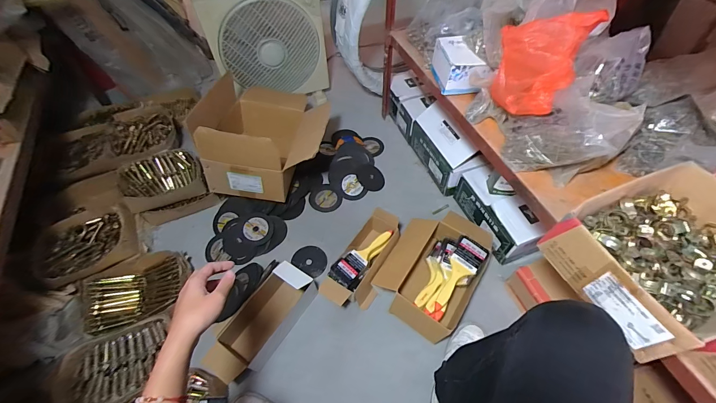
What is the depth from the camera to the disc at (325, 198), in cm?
103.4
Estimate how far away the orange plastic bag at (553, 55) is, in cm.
59.7
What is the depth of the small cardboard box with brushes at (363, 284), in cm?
83.9
